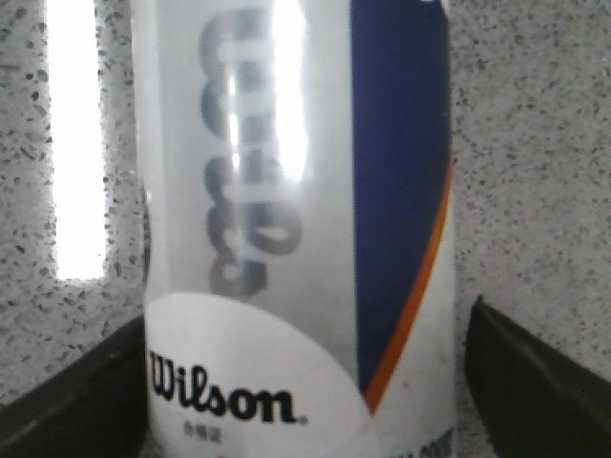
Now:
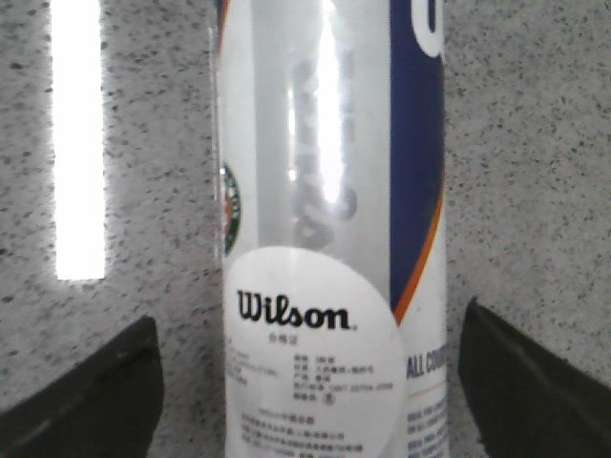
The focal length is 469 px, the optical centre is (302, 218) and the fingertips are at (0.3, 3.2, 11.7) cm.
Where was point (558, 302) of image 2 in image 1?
[601, 325]
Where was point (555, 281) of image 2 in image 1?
[598, 299]
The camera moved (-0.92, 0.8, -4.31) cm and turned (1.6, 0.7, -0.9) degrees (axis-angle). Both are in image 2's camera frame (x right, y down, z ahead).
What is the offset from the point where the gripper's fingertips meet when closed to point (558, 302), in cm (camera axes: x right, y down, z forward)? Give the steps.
Same point in image 1: (601, 325)
Lens distortion: small
Corrected for the turn = (601, 325) rotated by (-1.6, -0.7, 0.9) degrees = (593, 343)
Parallax in y = 343 − 302 = 41 px
Pixels from centre = 343 − 218 = 125 px
Depth = (focal length × move down − pixels from centre × move ahead) ÷ parallax = (469 × 0.8 − 125 × (-4.31)) ÷ 41 = (375.2 − (-538.75)) ÷ 41 = 913.95 ÷ 41 = 22.3 cm
Right of the camera ≈ 12.0 cm
Down from the camera ≈ 4.0 cm
From the fingertips = (right, down, depth) − fingertips = (12.0, 4.0, 22.3) − (0.3, 3.2, 11.7) = (11.7, 0.8, 10.6) cm
If I closed now, would that point be between the fingertips? no
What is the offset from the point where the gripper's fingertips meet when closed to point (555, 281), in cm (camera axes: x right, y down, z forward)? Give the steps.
Same point in image 1: (598, 299)
Lens distortion: small
Corrected for the turn = (598, 299) rotated by (-1.6, -0.7, 0.9) degrees = (590, 316)
Parallax in x = 590 − 555 = 35 px
Pixels from centre = 590 − 302 = 288 px
Depth = (focal length × move right − pixels from centre × move ahead) ÷ parallax = (469 × (-0.92) − 288 × (-4.31)) ÷ 35 = (-431.48 − (-1241.28)) ÷ 35 = 809.8 ÷ 35 = 23.1 cm
Right of the camera ≈ 12.3 cm
Down from the camera ≈ 3.1 cm
From the fingertips = (right, down, depth) − fingertips = (12.3, 3.1, 23.1) − (0.3, 3.2, 11.7) = (12.0, -0.1, 11.4) cm
If I closed now, would that point be between the fingertips? no
